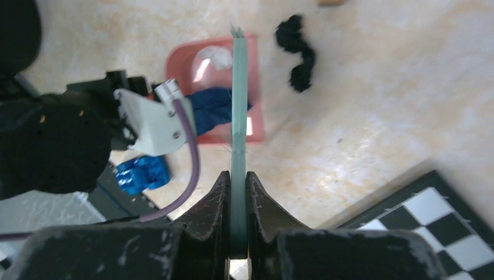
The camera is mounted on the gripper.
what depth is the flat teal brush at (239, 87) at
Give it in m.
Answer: 0.161 m
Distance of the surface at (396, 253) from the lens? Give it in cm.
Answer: 3.2 cm
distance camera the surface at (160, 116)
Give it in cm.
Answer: 21.6 cm
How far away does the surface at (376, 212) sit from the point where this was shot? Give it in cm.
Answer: 31.0 cm
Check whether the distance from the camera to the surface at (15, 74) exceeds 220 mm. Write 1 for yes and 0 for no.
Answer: 1
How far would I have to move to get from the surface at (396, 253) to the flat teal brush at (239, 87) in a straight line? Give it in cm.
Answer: 14.0 cm
